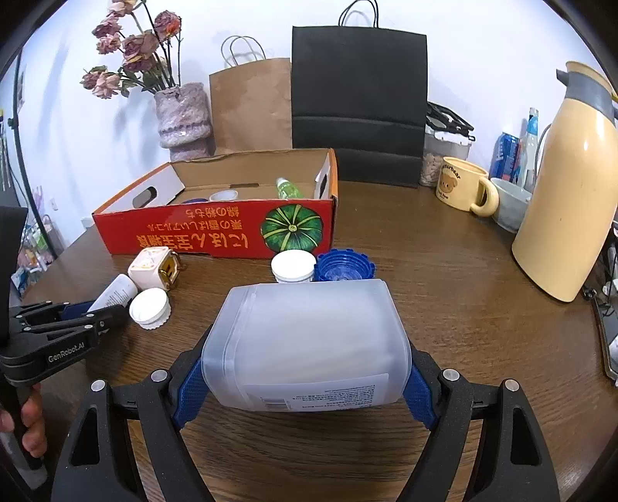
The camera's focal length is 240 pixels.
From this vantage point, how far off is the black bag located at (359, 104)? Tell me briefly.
About 0.348 m.
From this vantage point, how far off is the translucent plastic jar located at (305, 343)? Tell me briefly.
About 0.086 m.
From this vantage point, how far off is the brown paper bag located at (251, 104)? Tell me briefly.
About 0.411 m.
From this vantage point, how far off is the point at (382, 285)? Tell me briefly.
About 0.109 m.
